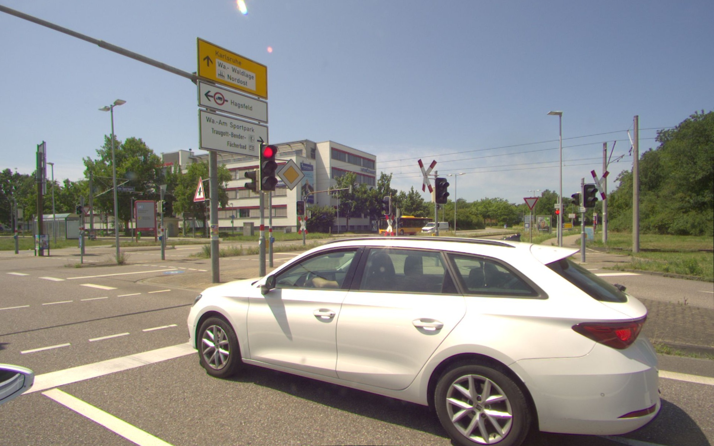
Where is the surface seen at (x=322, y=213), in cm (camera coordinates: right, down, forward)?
(-526, -245, 5549)

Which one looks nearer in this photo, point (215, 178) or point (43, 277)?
point (43, 277)

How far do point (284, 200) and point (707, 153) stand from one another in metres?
50.3

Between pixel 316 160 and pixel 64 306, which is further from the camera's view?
pixel 316 160

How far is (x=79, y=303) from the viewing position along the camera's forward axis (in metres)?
7.71

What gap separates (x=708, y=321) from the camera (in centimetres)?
578

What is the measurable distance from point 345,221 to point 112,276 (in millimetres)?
53609

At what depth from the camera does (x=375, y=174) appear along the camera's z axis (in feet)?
246

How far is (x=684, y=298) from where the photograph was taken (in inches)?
328

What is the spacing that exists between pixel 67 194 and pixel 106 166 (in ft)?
57.4

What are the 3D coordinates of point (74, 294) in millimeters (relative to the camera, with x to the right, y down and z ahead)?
(-6867, 1508, 8873)

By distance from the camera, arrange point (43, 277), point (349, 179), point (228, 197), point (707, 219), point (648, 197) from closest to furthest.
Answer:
1. point (43, 277)
2. point (707, 219)
3. point (648, 197)
4. point (228, 197)
5. point (349, 179)

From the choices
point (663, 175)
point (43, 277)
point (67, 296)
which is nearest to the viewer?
point (67, 296)

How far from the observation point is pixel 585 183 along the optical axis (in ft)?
52.8

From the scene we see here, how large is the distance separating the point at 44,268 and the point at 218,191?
34.6 m

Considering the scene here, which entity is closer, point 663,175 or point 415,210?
point 663,175

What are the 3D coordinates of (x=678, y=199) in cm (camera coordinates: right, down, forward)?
(3026, -276, 3435)

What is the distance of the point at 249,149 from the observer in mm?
11396

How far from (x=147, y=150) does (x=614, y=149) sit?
63.4 meters

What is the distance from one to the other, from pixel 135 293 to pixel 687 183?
1734 inches

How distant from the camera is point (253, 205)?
60.2m

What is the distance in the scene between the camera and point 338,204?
209 ft

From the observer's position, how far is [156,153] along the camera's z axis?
6202cm
